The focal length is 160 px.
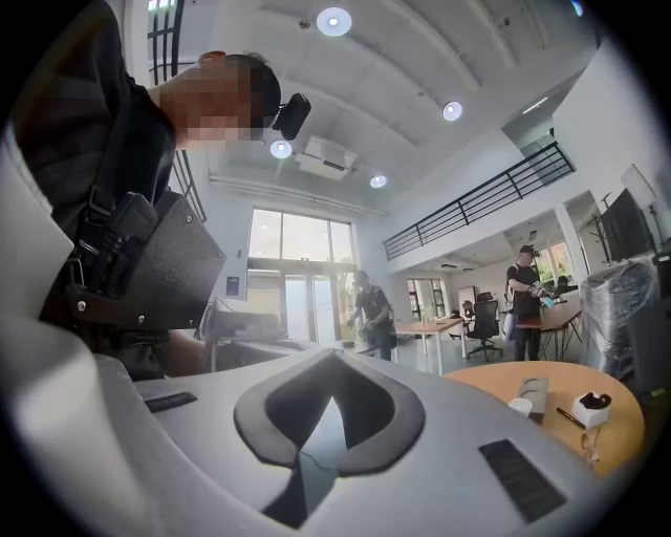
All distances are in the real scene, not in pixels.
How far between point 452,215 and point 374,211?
349.9 centimetres

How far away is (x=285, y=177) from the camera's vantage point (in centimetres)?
541.5

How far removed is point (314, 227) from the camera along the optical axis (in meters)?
6.380

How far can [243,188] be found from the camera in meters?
4.737

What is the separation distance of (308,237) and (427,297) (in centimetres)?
698.8

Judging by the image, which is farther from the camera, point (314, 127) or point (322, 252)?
point (322, 252)

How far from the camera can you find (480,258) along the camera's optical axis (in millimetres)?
5915

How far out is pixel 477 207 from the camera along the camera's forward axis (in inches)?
148.43

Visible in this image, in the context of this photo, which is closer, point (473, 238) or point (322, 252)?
point (473, 238)

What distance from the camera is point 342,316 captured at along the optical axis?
5.987m

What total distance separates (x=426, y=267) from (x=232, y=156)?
29.653 ft

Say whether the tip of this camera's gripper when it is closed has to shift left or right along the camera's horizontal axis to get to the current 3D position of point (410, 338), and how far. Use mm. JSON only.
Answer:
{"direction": "right", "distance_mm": 3047}

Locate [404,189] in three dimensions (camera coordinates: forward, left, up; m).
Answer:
(6.371, -3.108, 3.522)

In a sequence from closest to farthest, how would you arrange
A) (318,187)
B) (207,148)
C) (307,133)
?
(207,148) < (307,133) < (318,187)

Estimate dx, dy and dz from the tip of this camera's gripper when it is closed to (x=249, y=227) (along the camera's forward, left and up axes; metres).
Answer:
(4.706, 2.859, 1.402)

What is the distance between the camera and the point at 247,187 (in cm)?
477.5

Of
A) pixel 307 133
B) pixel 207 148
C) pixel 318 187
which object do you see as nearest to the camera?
pixel 207 148

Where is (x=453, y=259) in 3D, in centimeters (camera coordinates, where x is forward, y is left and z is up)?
(582.4, -504.0, 33.8)

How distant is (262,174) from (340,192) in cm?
326.2

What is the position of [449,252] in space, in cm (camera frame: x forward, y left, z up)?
(466.3, -385.8, 51.6)

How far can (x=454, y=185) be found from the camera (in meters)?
4.382

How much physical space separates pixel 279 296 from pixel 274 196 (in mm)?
3694

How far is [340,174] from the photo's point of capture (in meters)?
5.275

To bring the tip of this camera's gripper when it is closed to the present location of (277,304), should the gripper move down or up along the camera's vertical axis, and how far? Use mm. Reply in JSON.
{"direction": "down", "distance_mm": 1166}

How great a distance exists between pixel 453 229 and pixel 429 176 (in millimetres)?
2429

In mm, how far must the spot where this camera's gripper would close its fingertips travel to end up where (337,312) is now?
6059

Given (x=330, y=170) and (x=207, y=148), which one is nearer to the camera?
(x=207, y=148)
